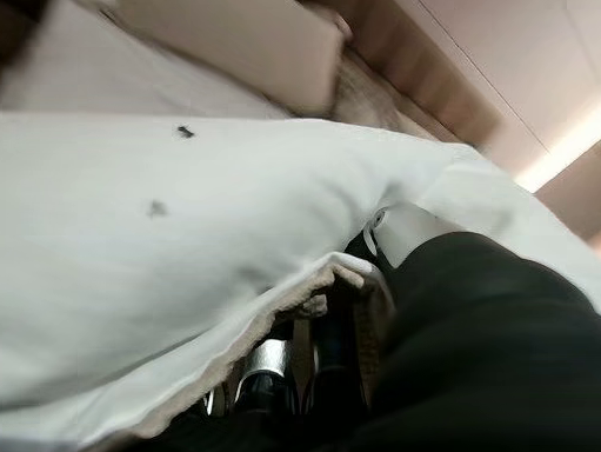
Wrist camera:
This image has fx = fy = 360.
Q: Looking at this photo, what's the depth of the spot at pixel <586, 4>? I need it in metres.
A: Approx. 1.436 metres
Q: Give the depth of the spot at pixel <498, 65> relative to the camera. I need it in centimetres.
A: Approx. 149.9 centimetres
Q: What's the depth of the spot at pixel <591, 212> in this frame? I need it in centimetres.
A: Approx. 212.8 centimetres
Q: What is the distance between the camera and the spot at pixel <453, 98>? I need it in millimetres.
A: Approx. 1406 millimetres
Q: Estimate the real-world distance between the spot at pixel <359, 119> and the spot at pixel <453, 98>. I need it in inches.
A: Approx. 26.6 inches
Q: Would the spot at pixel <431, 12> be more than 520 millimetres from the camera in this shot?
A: Yes
